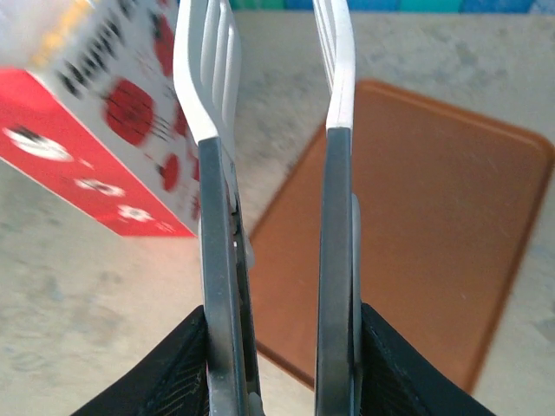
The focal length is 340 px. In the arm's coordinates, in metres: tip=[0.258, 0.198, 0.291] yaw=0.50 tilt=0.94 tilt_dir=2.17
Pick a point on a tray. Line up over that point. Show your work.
Tray: at (425, 217)
Going straight down, the gripper lands at: (324, 357)
Offset right in the picture ~ 0.124 m
Offset up in the picture ~ 0.146 m
Picture right, in the arm's axes = (cos(yaw), sin(yaw)) = (cos(0.50), sin(0.50)) = (0.878, 0.479)
Picture up, in the arm's axes = (-sin(yaw), cos(yaw)) = (-0.479, 0.878)
Move = offset right * picture right + offset up * picture up = 0.124 * (0.878, 0.479) + 0.146 * (-0.479, 0.878) = (0.039, 0.188) m
Target = tip + move = (0.258, 0.198) + (0.039, 0.188) = (0.297, 0.386) m
Distance to move = sqrt(0.039**2 + 0.188**2) = 0.192 m
Lined up already (within 0.02 m)? 0.192 >= 0.02, so no
